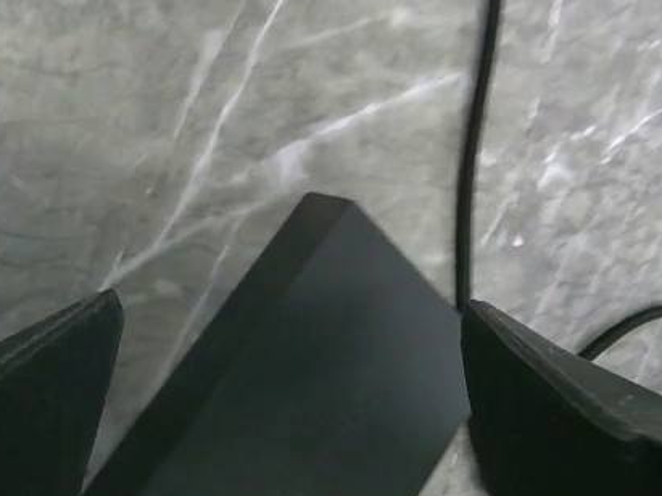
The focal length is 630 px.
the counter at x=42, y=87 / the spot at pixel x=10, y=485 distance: 0.10 m
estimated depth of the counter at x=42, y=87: 0.16 m
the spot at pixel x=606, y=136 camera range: 0.30 m
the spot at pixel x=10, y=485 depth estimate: 0.10 m
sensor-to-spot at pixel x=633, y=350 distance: 0.35 m
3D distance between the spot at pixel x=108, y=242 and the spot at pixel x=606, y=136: 0.24 m
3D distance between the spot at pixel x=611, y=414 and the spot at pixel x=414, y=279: 0.13 m
